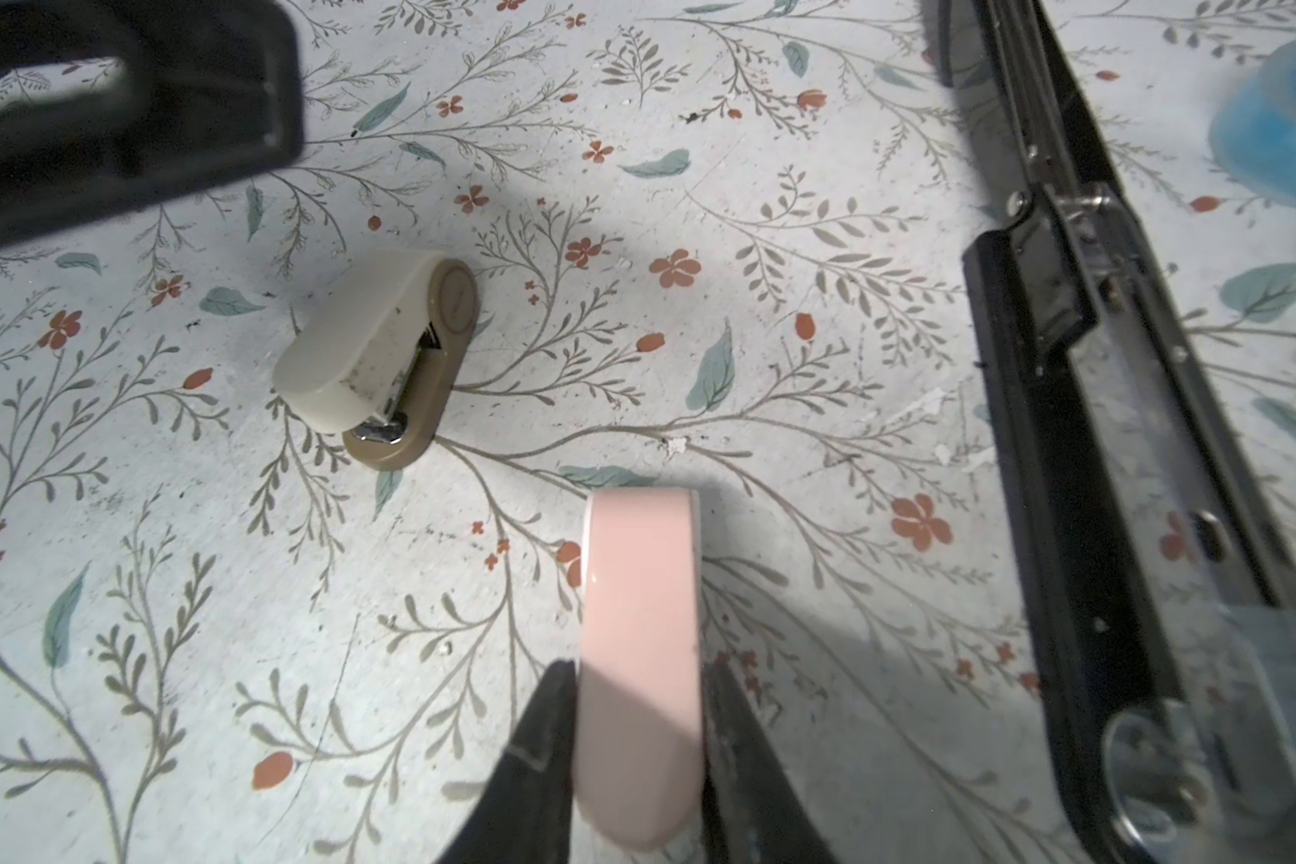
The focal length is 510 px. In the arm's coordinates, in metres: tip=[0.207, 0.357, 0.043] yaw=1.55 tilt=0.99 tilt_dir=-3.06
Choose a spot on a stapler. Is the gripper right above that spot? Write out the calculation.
Stapler: at (368, 368)
Going straight down, the gripper lands at: (634, 690)
Offset right in the picture ≈ -0.072 m
Offset up in the picture ≈ 0.073 m
Picture right, in the arm's axes = (cos(yaw), sin(yaw)) = (cos(1.55), sin(1.55)) = (0.021, 1.000)
Picture up, in the arm's axes = (-sin(yaw), cos(yaw)) = (-1.000, 0.021)
Move = offset right × picture right + offset up × picture up = -0.072 × (0.021, 1.000) + 0.073 × (-1.000, 0.021) = (-0.075, -0.070) m
New position = tip + move = (0.207, 0.357) + (-0.075, -0.070) = (0.132, 0.287) m
Distance to move = √((-0.075)² + (-0.070)²) = 0.103 m
Lined up (within 0.02 m)? 0.103 ≥ 0.02, so no
